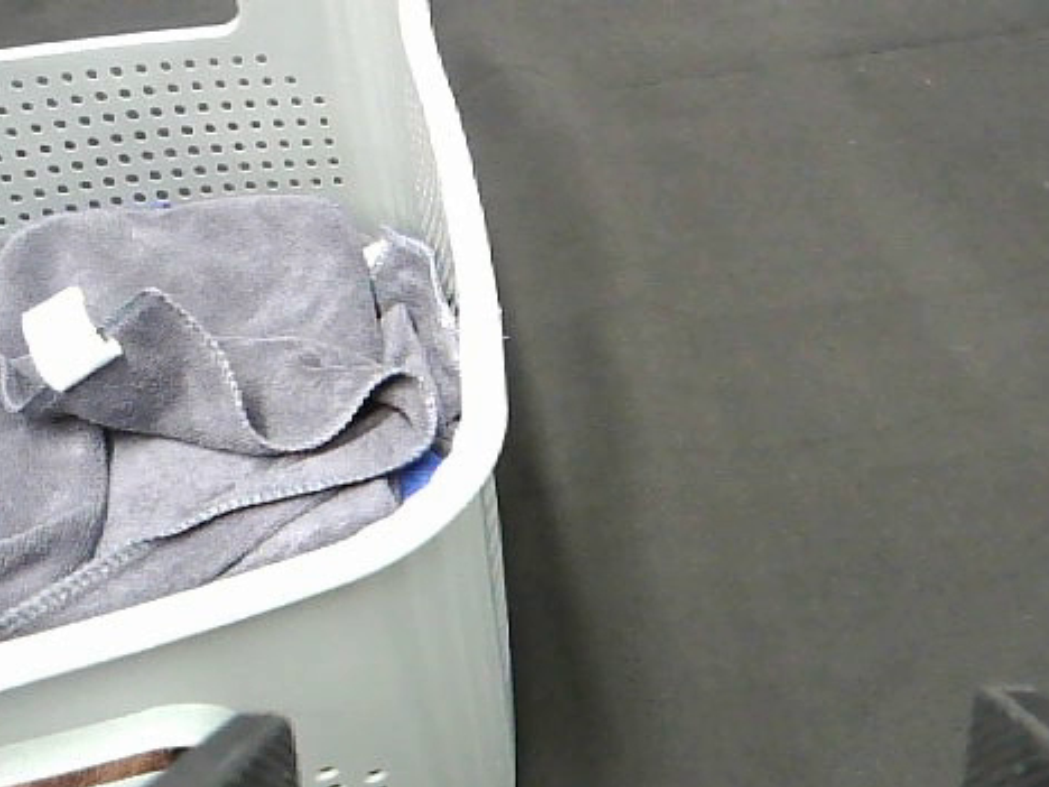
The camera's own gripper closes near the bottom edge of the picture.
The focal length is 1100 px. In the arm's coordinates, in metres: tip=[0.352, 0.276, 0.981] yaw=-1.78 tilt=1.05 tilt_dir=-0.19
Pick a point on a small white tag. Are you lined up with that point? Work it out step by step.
Small white tag: pixel (70, 348)
Going straight down, the gripper lands: below the picture
Error right in the picture ≈ -0.184 m
Error up in the picture ≈ 0.221 m
Picture right, in the arm's axes = (cos(yaw), sin(yaw)) = (cos(-1.78), sin(-1.78)) = (-0.208, -0.978)
Picture up, in the arm's axes = (-sin(yaw), cos(yaw)) = (0.978, -0.208)
Move = error right · picture right + error up · picture up = -0.184 · (-0.208, -0.978) + 0.221 · (0.978, -0.208) = (0.254, 0.134) m
New position = tip + move = (0.352, 0.276) + (0.254, 0.134) = (0.606, 0.410) m
Length of the move = √(0.254² + 0.134²) = 0.287 m
Lined up (within 0.02 m)? 0.287 ≥ 0.02, so no
